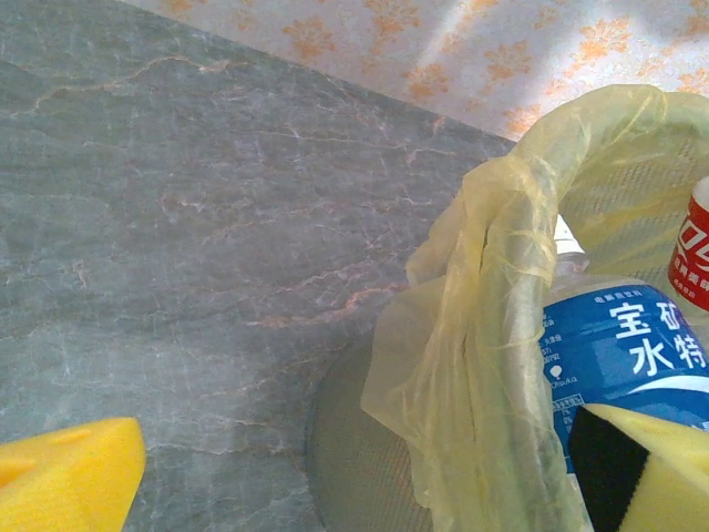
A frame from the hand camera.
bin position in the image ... column 487, row 333
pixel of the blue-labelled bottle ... column 626, row 346
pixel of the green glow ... Not found.
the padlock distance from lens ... Not in view.
